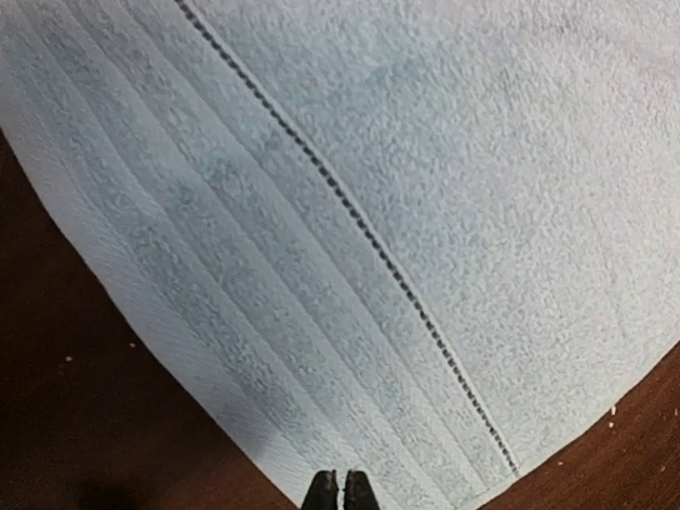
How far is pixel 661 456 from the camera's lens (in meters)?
0.154

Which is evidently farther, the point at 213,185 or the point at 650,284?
the point at 650,284

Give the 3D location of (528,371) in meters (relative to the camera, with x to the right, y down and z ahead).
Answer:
(0.067, 0.041, 0.135)

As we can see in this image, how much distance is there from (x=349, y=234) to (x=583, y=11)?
13.0cm

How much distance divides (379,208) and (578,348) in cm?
9.2

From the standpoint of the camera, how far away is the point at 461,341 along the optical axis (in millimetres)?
130

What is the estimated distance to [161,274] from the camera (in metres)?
0.115

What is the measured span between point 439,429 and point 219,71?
13.4 centimetres

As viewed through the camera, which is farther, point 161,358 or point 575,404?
point 575,404

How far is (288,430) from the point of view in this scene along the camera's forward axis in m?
0.124

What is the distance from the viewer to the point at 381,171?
12.2 cm

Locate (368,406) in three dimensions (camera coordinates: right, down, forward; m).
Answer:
(0.009, 0.048, 0.127)

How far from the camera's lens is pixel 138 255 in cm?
11.3

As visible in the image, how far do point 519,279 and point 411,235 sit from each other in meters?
0.041

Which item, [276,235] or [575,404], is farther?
[575,404]

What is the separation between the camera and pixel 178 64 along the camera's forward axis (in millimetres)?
110

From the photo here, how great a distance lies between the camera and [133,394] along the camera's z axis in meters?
0.116

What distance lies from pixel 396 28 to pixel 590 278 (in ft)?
0.360

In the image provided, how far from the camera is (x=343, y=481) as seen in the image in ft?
0.419

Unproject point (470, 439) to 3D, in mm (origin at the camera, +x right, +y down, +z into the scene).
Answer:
(46, 65, 134)

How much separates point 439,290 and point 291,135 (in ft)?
0.211
